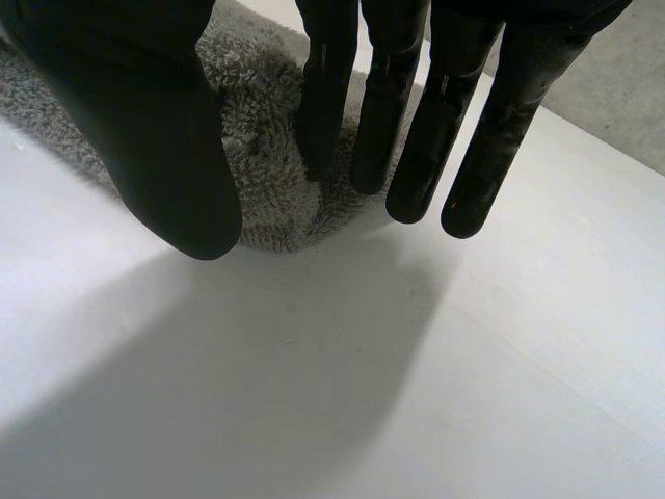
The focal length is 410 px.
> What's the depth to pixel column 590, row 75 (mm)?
554 millimetres
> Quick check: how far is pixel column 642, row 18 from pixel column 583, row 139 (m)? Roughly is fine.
0.15 metres
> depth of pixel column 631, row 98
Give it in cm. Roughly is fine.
54 centimetres
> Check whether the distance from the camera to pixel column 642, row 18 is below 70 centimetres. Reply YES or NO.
YES
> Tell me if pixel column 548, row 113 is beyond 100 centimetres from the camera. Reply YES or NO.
NO
